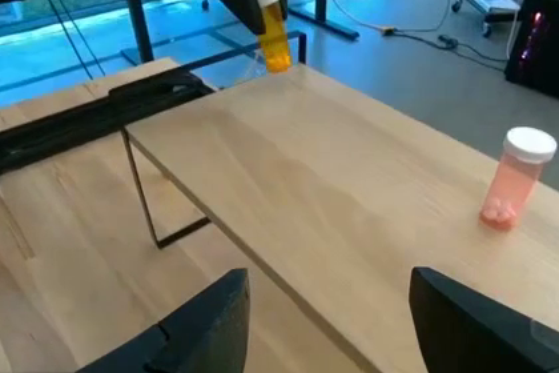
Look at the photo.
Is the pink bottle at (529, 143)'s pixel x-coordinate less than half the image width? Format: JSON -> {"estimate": "no"}
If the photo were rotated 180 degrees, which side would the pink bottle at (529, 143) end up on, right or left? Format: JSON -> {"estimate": "left"}
